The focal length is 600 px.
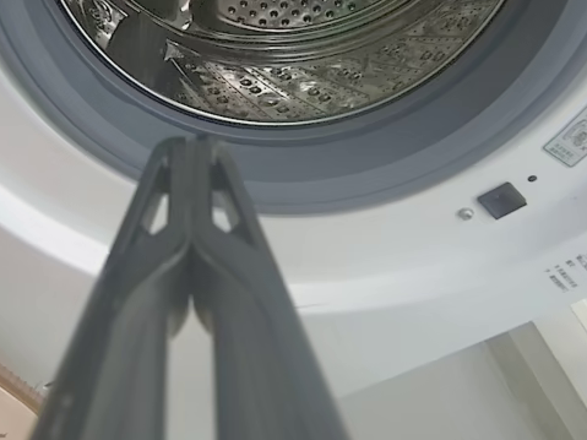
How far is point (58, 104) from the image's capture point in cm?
35.5

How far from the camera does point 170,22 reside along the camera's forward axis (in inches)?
27.91

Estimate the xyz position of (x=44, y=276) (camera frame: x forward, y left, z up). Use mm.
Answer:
(432, 182, -43)

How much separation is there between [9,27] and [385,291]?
305 mm

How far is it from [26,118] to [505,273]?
12.83 inches

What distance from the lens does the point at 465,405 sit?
4.677 feet

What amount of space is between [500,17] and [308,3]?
0.386m

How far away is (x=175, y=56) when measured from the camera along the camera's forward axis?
2.290 feet

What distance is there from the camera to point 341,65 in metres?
0.722

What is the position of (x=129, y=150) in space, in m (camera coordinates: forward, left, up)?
(0.379, 0.106, 0.044)

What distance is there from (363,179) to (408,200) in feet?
0.118

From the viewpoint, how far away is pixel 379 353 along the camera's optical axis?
0.495 metres

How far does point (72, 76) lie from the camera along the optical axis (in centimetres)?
35.4

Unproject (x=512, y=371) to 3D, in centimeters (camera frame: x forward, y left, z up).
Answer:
(173.7, -55.3, -38.2)

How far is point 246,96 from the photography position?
68.9 centimetres

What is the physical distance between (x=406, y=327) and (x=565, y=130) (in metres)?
0.179

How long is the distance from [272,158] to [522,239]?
16.8 cm

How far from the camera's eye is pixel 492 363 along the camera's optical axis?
64.68 inches
